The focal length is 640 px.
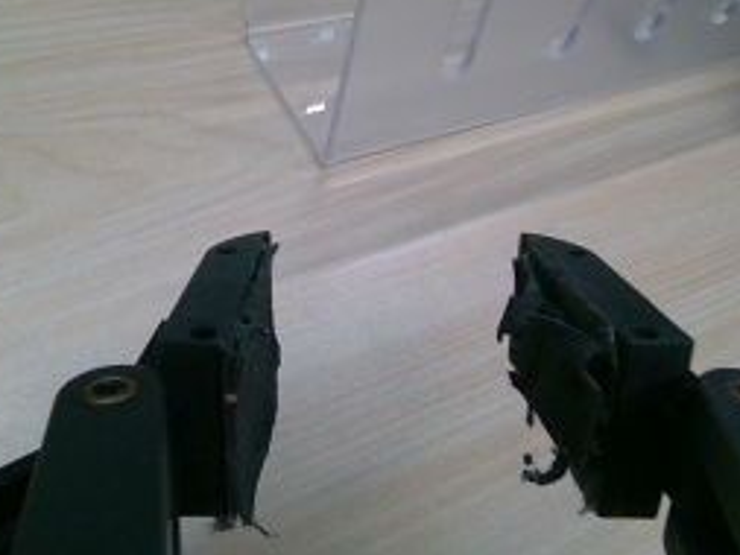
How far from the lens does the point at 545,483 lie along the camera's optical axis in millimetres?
150

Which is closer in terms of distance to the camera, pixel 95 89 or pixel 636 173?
pixel 95 89

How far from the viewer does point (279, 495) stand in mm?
137

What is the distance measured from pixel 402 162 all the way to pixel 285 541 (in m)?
0.115

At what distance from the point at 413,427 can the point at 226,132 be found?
10.3 centimetres

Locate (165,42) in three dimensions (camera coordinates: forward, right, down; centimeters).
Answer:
(20.6, -6.8, -7.9)

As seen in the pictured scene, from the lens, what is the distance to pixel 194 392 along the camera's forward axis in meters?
0.074

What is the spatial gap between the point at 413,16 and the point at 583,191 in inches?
3.49

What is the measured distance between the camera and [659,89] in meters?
0.247

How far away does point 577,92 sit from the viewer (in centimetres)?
22.2

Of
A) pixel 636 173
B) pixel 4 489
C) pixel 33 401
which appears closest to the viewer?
pixel 4 489

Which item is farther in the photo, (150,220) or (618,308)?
(150,220)

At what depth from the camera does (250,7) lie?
0.674ft

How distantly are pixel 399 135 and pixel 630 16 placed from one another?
0.080 meters

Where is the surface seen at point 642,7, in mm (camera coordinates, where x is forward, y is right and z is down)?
(194, 83, -83)

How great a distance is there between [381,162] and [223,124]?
0.050m

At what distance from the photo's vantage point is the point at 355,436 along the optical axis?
0.484ft

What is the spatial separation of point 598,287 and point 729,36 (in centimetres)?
20.6

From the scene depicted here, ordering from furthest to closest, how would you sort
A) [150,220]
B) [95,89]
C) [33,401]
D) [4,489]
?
[95,89] → [150,220] → [33,401] → [4,489]

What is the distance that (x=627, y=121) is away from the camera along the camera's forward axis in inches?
9.17

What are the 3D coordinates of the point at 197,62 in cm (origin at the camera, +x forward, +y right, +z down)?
(20.4, -5.7, -7.1)

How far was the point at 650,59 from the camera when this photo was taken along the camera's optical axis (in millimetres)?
226

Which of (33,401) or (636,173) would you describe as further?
(636,173)
